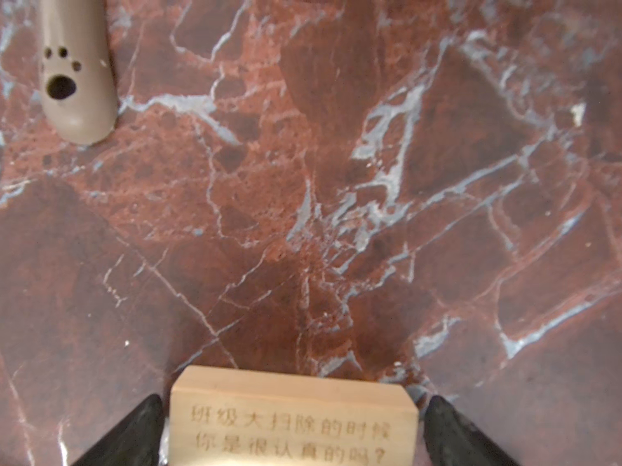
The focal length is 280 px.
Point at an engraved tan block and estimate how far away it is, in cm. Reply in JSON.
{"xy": [261, 424], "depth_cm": 8.3}
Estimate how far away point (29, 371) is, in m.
0.10
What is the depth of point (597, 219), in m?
0.09
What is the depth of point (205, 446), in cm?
8.4
